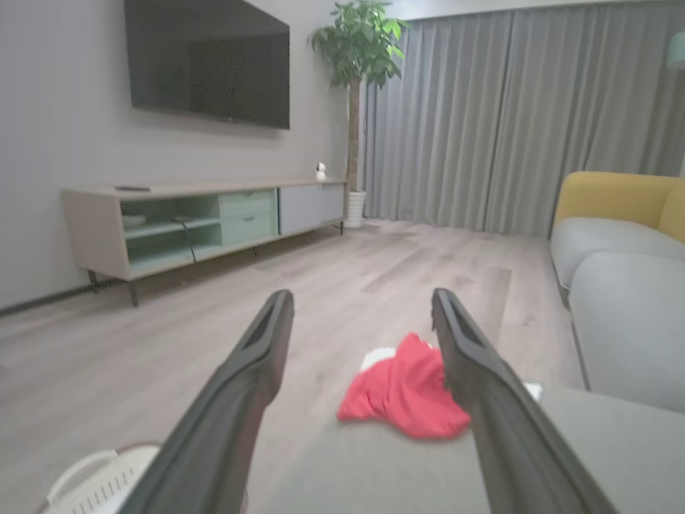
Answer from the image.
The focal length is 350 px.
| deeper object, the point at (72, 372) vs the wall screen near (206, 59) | wall screen near (206, 59) |
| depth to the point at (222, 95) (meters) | 2.13 |
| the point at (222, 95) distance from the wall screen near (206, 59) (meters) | 0.20 |
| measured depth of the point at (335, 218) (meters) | 3.07 |
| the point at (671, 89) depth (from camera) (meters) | 2.77 |
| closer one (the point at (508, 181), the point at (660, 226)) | point at (660, 226) |
